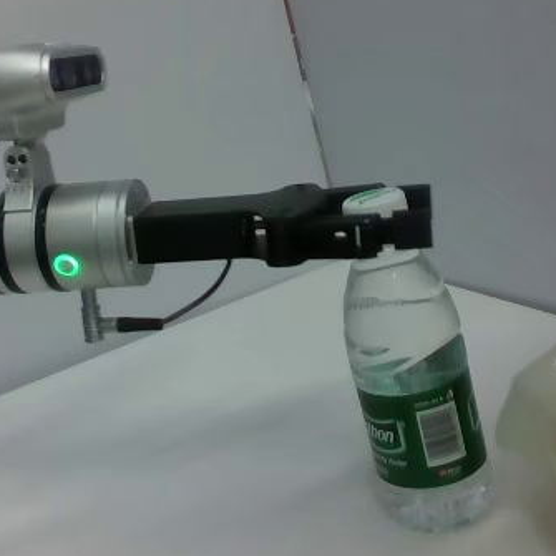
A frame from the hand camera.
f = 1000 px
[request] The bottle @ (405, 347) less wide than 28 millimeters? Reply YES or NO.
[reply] NO
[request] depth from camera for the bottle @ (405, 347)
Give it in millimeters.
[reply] about 507 millimeters
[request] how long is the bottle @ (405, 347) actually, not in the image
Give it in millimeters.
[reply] about 151 millimeters
